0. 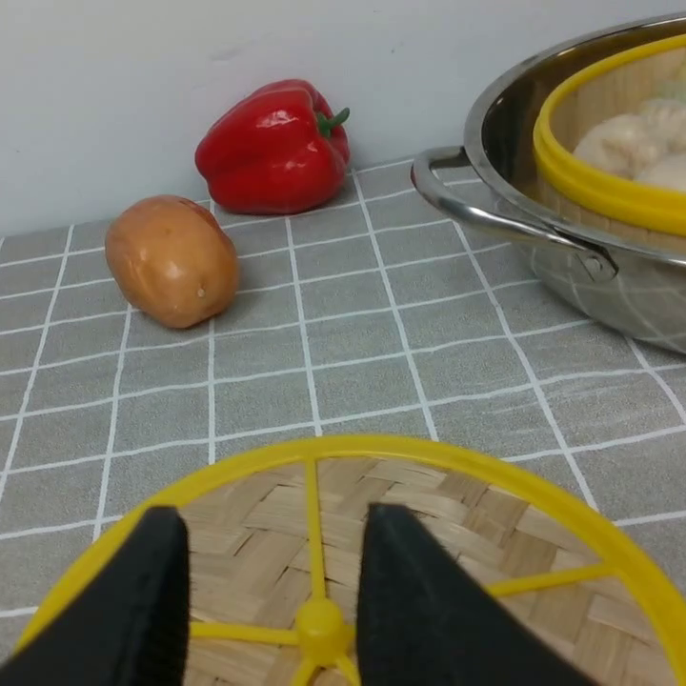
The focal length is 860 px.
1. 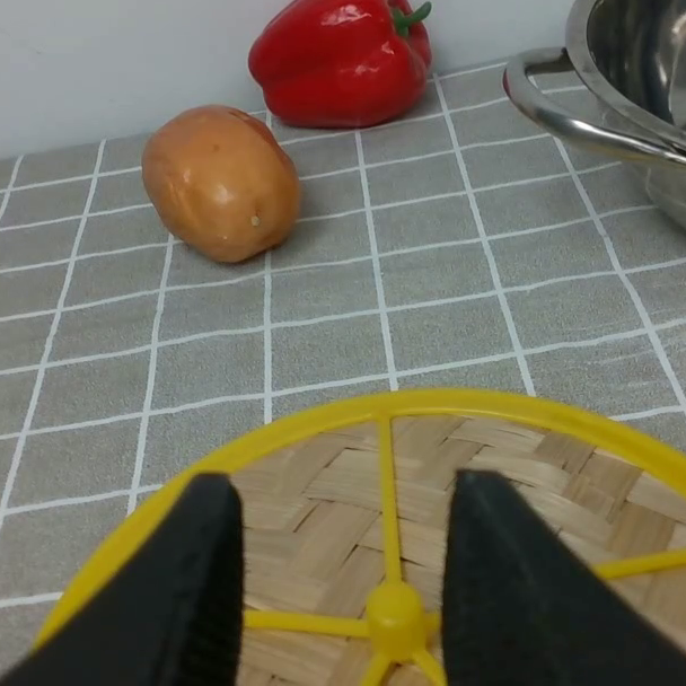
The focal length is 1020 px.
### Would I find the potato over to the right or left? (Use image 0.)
Left.

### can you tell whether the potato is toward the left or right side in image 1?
Left.

